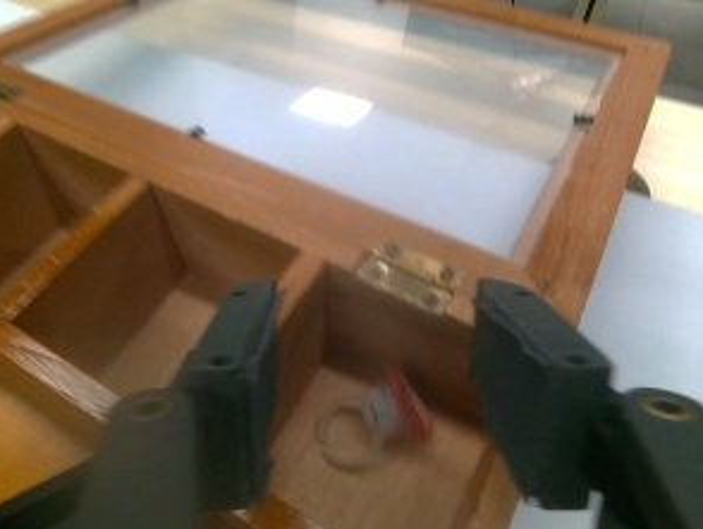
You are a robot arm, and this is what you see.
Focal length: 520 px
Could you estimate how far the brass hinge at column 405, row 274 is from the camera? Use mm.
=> 136 mm
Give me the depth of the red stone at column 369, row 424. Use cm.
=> 16 cm
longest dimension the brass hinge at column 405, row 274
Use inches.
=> 1 in
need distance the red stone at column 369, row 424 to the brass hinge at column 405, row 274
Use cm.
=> 5 cm
